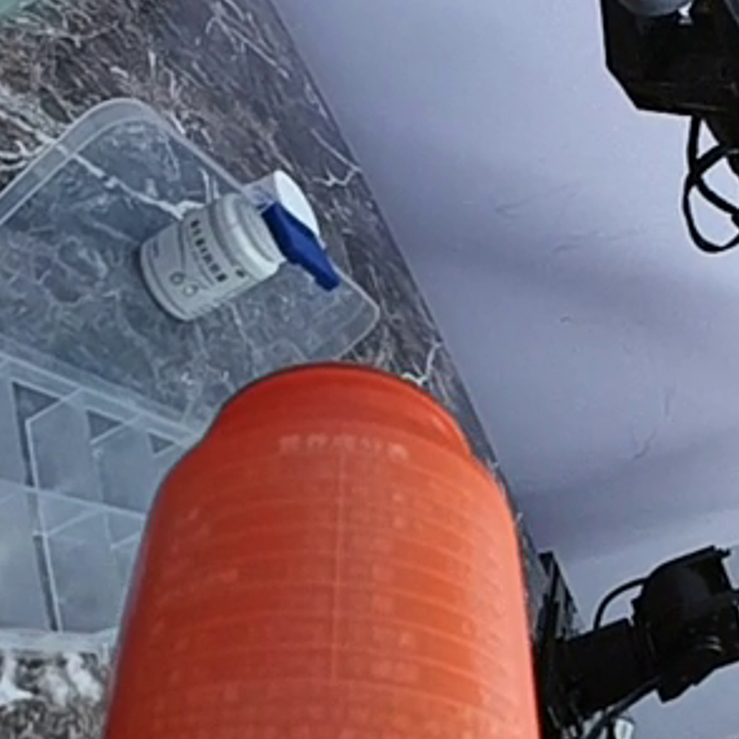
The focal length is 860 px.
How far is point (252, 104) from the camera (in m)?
0.54
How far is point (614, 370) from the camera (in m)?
0.78
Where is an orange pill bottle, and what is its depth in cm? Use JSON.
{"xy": [328, 672], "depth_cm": 7.6}
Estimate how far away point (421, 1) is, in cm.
78.7
